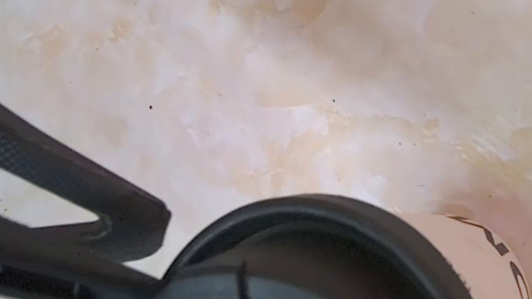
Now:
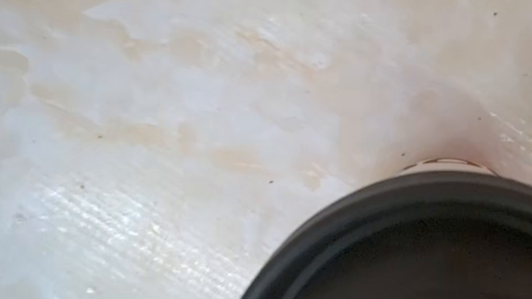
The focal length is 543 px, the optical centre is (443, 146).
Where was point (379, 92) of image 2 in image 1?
out of view
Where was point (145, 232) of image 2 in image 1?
out of view
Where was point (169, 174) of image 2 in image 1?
out of view
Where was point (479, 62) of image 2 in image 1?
out of view
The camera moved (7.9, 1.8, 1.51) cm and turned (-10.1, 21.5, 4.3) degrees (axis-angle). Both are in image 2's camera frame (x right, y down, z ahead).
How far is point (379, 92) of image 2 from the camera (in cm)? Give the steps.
Match in image 1: out of view, so can't triangulate
Estimated depth ≈ 20.0 cm
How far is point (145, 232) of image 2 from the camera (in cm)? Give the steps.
Match in image 1: out of view, so can't triangulate
Estimated depth ≈ 20.2 cm
